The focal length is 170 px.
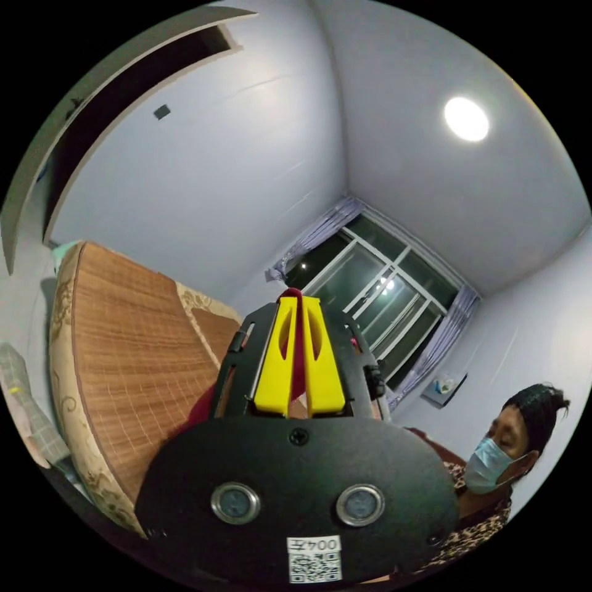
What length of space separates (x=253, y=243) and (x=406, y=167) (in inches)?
121.84

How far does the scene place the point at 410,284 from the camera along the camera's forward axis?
330.1 centimetres

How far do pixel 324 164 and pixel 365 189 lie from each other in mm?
1238

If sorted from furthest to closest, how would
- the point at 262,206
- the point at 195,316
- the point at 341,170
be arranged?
the point at 341,170 > the point at 262,206 > the point at 195,316

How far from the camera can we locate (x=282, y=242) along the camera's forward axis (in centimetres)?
352.6

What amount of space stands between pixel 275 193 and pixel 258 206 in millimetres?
357

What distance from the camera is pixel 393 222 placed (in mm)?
3529

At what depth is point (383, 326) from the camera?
10.720 ft

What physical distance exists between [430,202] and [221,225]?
3634mm

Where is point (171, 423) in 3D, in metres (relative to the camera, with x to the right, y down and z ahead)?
(-0.571, 0.548, 0.545)

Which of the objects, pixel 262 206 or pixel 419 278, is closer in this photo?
pixel 262 206

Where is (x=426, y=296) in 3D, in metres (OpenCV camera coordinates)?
(2.762, -0.122, 3.162)

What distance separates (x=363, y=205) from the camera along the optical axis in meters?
3.682

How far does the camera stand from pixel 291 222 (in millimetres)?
3313

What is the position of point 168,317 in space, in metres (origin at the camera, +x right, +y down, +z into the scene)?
(-0.966, 0.119, 1.090)

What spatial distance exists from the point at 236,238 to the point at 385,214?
133.67 inches

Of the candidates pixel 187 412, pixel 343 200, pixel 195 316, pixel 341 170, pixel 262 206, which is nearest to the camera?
pixel 187 412

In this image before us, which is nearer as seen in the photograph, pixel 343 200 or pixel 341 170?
pixel 341 170

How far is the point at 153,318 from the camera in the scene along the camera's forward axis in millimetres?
931

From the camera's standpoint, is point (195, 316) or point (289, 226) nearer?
point (195, 316)

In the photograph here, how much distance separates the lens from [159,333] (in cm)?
89.8

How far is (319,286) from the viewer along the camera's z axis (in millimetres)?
3679

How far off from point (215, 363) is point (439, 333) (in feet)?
12.773
